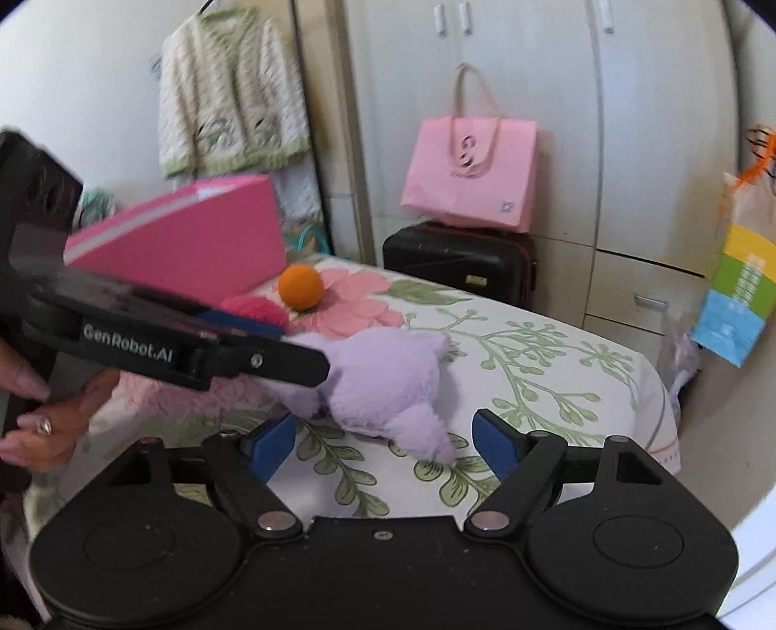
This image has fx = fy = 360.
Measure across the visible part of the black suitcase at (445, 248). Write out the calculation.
Real size ≈ 36.0 cm
Edges: (394, 234), (536, 274)
Apparent size = √((536 − 394)² + (274 − 234)²) = 148 px
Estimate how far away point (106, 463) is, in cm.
17.4
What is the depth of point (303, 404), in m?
0.179
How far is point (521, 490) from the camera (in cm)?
6.7
